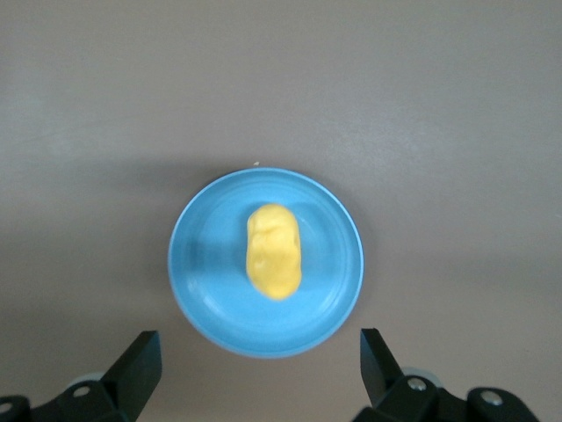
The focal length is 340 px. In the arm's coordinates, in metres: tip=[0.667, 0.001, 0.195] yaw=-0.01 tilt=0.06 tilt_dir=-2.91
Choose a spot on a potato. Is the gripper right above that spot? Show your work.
Potato: pixel (274, 251)
Where the gripper would land: (280, 254)
Offset right in the picture ≈ -0.006 m
Offset up in the picture ≈ 0.004 m
Picture right, in the arm's axes = (cos(yaw), sin(yaw)) = (cos(-0.01), sin(-0.01)) = (1.000, -0.010)
Picture up, in the arm's axes = (-sin(yaw), cos(yaw)) = (0.010, 1.000)
Move = offset right × picture right + offset up × picture up = -0.006 × (1.000, -0.010) + 0.004 × (0.010, 1.000) = (-0.006, 0.004) m
Goal = tip + move = (0.667, 0.001) + (-0.006, 0.004) = (0.661, 0.005) m
Length of the move = √((-0.006)² + 0.004²) = 0.007 m
Lined up (within 0.02 m)? 0.007 < 0.02, so yes
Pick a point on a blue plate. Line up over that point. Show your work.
Blue plate: pixel (203, 290)
Where the gripper would land: (280, 254)
Offset right in the picture ≈ -0.087 m
Offset up in the picture ≈ -0.049 m
Picture right, in the arm's axes = (cos(yaw), sin(yaw)) = (cos(-0.01), sin(-0.01)) = (1.000, -0.010)
Picture up, in the arm's axes = (-sin(yaw), cos(yaw)) = (0.010, 1.000)
Move = offset right × picture right + offset up × picture up = -0.087 × (1.000, -0.010) + (-0.049) × (0.010, 1.000) = (-0.087, -0.048) m
Goal = tip + move = (0.667, 0.001) + (-0.087, -0.048) = (0.580, -0.047) m
Length of the move = √((-0.087)² + (-0.048)²) = 0.099 m
Lined up already (within 0.02 m)? 0.099 ≥ 0.02, so no
